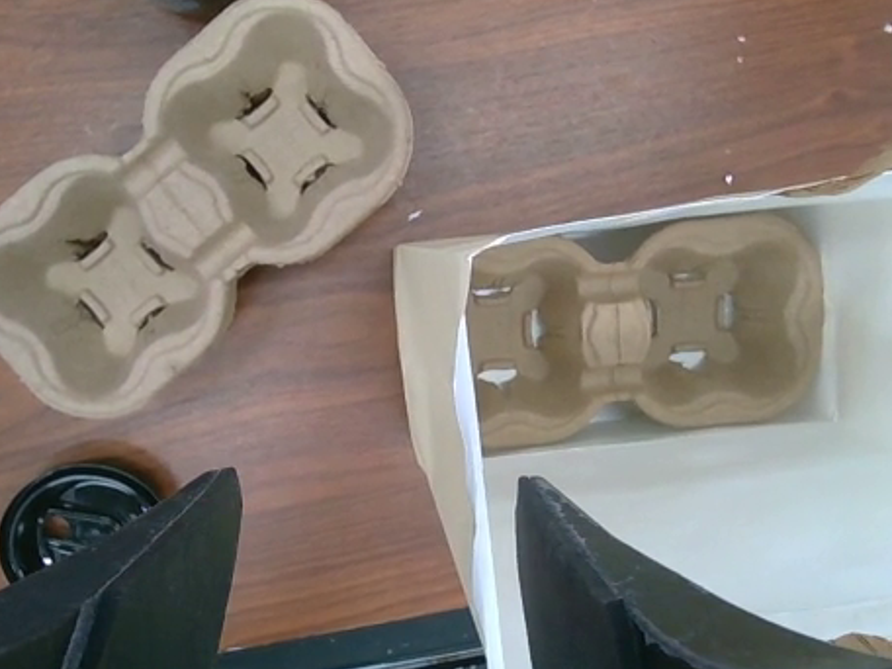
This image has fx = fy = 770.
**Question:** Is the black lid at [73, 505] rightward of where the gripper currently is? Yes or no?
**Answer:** No

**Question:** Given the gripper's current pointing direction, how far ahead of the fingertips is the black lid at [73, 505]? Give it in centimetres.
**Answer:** Approx. 13.6 centimetres

